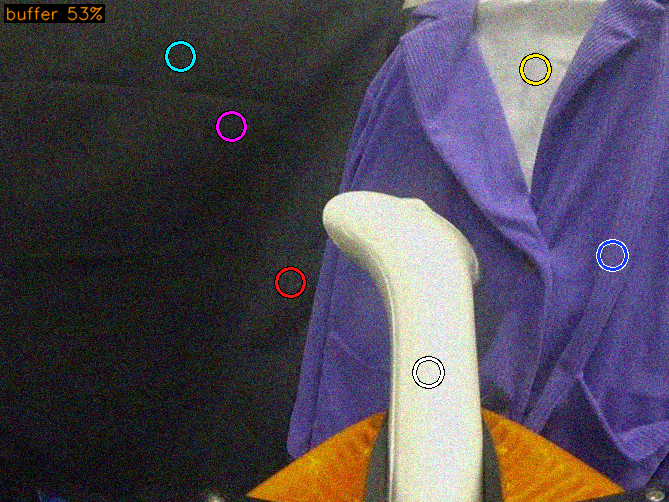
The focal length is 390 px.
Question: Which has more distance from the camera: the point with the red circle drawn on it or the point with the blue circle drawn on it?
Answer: The point with the red circle drawn on it

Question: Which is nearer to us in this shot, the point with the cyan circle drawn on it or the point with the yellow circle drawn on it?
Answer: The point with the yellow circle drawn on it

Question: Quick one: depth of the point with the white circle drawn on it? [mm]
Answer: 117 mm

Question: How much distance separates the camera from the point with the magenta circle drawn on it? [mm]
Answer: 800 mm

